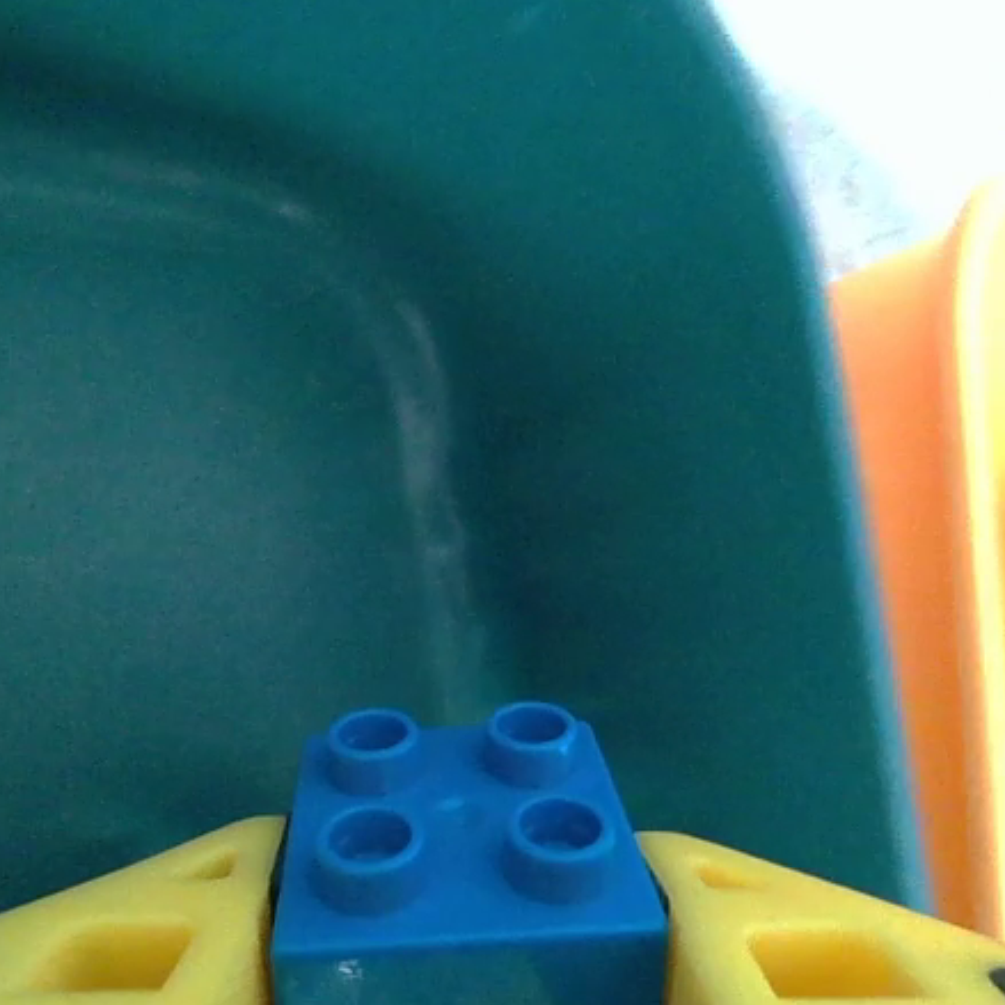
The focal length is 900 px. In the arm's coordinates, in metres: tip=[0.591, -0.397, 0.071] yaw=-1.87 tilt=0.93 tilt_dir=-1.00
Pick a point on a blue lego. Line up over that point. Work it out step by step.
Blue lego: pixel (459, 818)
Spot straight below the gripper: (468, 874)
Error right in the picture ≈ -0.008 m
Error up in the picture ≈ 0.006 m
Picture right, in the arm's axes = (cos(yaw), sin(yaw)) = (cos(-1.87), sin(-1.87)) = (-0.295, -0.956)
Picture up, in the arm's axes = (-sin(yaw), cos(yaw)) = (0.956, -0.295)
Move = error right × picture right + error up × picture up = -0.008 × (-0.295, -0.956) + 0.006 × (0.956, -0.295) = (0.008, 0.006) m
New position = tip + move = (0.591, -0.397) + (0.008, 0.006) = (0.599, -0.391) m
Length of the move = √(0.008² + 0.006²) = 0.010 m
Lined up to begin with (within 0.02 m)? 0.010 < 0.02, so yes
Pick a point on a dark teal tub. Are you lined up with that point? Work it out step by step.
Dark teal tub: pixel (88, 447)
Spot straight below the gripper: (468, 874)
Error right in the picture ≈ -0.031 m
Error up in the picture ≈ 0.049 m
Picture right, in the arm's axes = (cos(yaw), sin(yaw)) = (cos(-1.87), sin(-1.87)) = (-0.295, -0.956)
Picture up, in the arm's axes = (-sin(yaw), cos(yaw)) = (0.956, -0.295)
Move = error right × picture right + error up × picture up = -0.031 × (-0.295, -0.956) + 0.049 × (0.956, -0.295) = (0.056, 0.015) m
New position = tip + move = (0.591, -0.397) + (0.056, 0.015) = (0.647, -0.382) m
Length of the move = √(0.056² + 0.015²) = 0.058 m
Lined up (within 0.02 m)? 0.058 ≥ 0.02, so no
